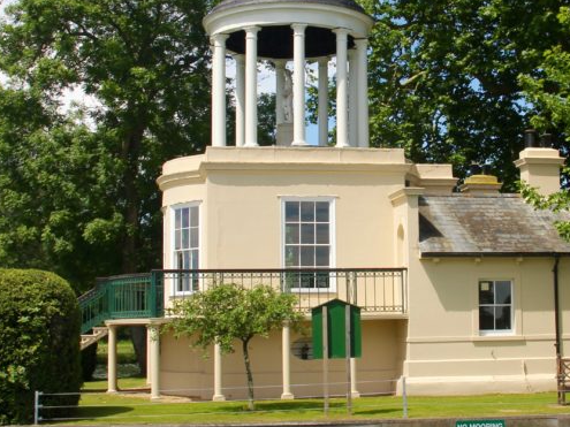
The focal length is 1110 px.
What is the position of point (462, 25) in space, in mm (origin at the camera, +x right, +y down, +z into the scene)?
(6390, -6781, 39390)

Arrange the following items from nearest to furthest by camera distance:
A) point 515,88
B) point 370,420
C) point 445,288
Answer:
point 370,420
point 445,288
point 515,88

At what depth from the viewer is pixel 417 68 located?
1597 inches

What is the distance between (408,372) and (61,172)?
61.3 ft

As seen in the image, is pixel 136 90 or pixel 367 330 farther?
pixel 136 90

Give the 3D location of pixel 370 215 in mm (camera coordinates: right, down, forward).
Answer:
(2207, 60, 28566)

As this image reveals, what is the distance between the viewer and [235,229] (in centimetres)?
2804

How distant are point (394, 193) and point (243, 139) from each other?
18.8ft

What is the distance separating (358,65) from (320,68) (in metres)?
2.03

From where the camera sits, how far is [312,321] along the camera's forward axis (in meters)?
24.0

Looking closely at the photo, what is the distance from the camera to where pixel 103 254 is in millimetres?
41834

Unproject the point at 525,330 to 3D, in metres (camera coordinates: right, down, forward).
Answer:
(6.05, 2.96, 27.51)

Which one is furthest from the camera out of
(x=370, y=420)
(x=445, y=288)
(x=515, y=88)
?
(x=515, y=88)

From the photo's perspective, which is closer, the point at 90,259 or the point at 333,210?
the point at 333,210

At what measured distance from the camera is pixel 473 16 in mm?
38876

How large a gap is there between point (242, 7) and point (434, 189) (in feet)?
23.8

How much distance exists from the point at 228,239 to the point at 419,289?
493 centimetres

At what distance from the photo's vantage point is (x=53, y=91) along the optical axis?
141 ft

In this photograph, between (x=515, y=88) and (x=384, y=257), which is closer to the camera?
(x=384, y=257)

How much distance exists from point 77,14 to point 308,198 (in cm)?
1739

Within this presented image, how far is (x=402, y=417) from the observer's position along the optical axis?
2226 centimetres

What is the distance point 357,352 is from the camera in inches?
916

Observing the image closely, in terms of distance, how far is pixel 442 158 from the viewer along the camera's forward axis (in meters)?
40.6
